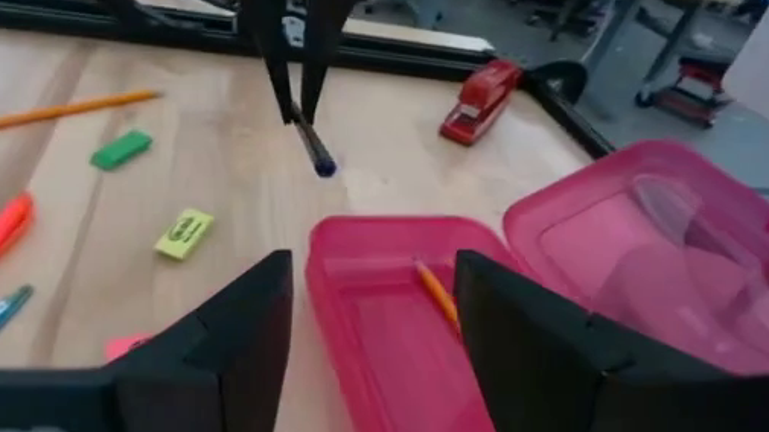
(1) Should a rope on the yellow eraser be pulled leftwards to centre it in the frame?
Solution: No
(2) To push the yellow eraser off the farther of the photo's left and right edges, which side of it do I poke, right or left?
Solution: Left
